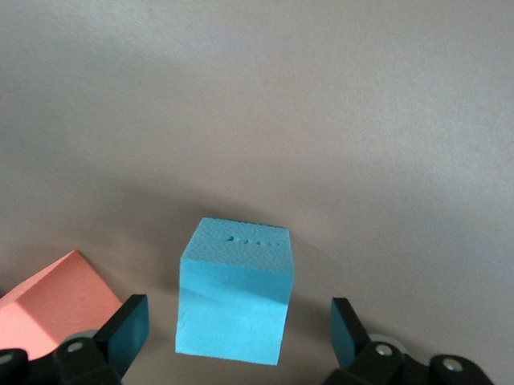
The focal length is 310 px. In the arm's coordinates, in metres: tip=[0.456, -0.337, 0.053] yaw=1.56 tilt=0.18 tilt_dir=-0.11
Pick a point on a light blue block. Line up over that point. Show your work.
Light blue block: pixel (234, 290)
Where the gripper would land: (240, 312)
Error right in the image ≈ -0.003 m
Error up in the image ≈ 0.014 m
Image right, in the arm's axes = (cos(yaw), sin(yaw)) = (cos(1.56), sin(1.56)) = (0.011, 1.000)
Image up, in the arm's axes = (-sin(yaw), cos(yaw)) = (-1.000, 0.011)
Move = error right · image right + error up · image up = -0.003 · (0.011, 1.000) + 0.014 · (-1.000, 0.011) = (-0.014, -0.003) m
Goal = tip + move = (0.456, -0.337) + (-0.014, -0.003) = (0.442, -0.340) m
Distance to move = √((-0.014)² + (-0.003)²) = 0.014 m
Lined up to begin with (within 0.02 m)? 0.014 < 0.02, so yes
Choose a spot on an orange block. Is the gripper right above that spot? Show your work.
Orange block: pixel (49, 304)
Where the gripper would land: (240, 312)
Error right in the image ≈ -0.115 m
Error up in the image ≈ -0.004 m
Image right, in the arm's axes = (cos(yaw), sin(yaw)) = (cos(1.56), sin(1.56)) = (0.011, 1.000)
Image up, in the arm's axes = (-sin(yaw), cos(yaw)) = (-1.000, 0.011)
Move = error right · image right + error up · image up = -0.115 · (0.011, 1.000) + (-0.004) · (-1.000, 0.011) = (0.003, -0.115) m
Goal = tip + move = (0.456, -0.337) + (0.003, -0.115) = (0.459, -0.452) m
Distance to move = √(0.003² + (-0.115)²) = 0.115 m
Lined up (within 0.02 m)? 0.115 ≥ 0.02, so no
